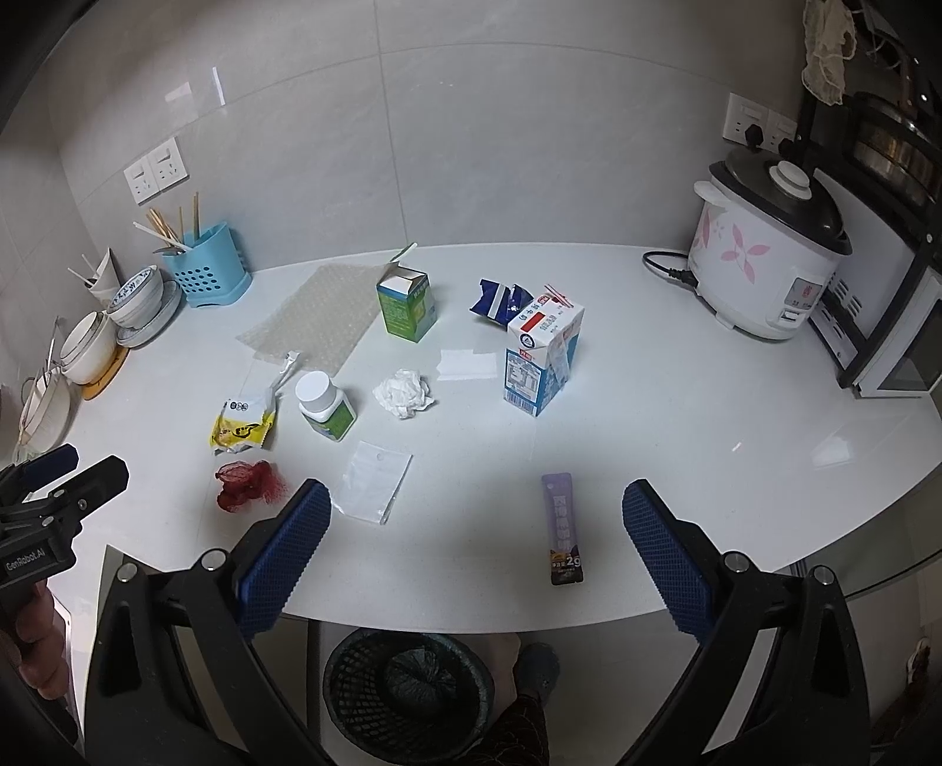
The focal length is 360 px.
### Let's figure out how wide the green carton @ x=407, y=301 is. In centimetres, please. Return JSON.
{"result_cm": 6.4}

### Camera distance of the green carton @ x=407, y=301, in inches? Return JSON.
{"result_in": 15.3}

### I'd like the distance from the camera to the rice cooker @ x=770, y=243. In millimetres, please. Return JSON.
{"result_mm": 314}

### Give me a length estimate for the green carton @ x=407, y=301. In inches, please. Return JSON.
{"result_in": 3.8}

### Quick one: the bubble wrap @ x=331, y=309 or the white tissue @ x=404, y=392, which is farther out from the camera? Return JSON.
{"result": "bubble wrap"}

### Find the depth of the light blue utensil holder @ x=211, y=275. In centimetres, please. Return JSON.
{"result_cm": 48.6}

